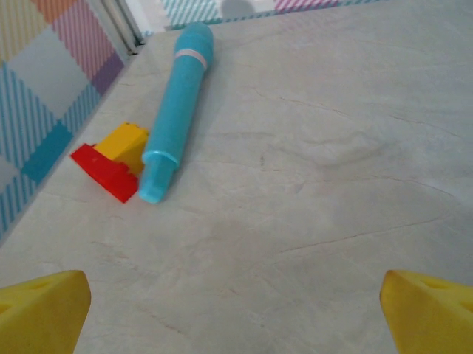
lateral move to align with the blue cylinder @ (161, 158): Left by 5.9 cm
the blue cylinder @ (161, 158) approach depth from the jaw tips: 15.4 cm
